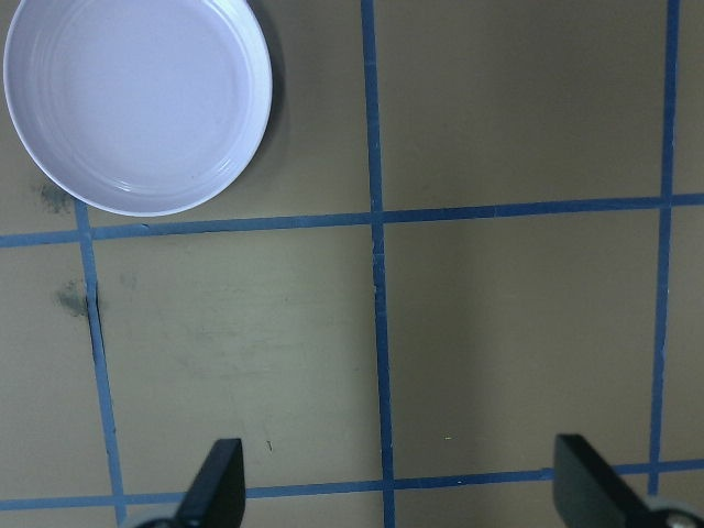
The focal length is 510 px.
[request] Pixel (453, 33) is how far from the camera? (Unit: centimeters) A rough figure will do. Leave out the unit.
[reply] 40
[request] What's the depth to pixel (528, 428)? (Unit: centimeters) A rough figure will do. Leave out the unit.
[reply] 45
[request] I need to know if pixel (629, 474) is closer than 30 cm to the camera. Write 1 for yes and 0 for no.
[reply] 0
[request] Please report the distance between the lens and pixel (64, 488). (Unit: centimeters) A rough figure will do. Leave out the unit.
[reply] 45
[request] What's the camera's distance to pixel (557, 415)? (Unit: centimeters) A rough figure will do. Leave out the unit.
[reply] 45
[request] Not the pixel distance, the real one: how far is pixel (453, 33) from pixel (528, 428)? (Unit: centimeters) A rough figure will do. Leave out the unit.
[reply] 34
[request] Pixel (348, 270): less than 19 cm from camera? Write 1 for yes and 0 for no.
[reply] 0
